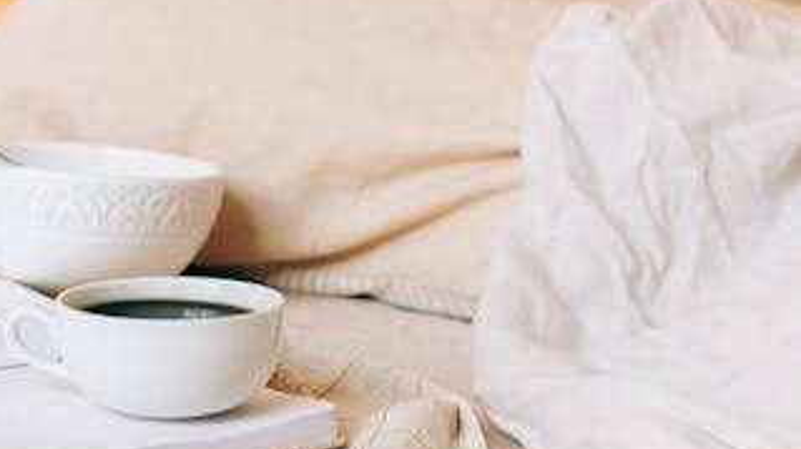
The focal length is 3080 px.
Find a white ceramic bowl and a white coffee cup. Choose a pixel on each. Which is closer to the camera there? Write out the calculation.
White ceramic bowl: pixel (84, 211), depth ≈ 174.9 cm
White coffee cup: pixel (156, 342), depth ≈ 145.6 cm
Comparison: 145.6 < 174.9
Answer: white coffee cup
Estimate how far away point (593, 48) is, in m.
1.703
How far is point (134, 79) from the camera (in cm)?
196.8
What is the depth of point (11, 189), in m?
1.753
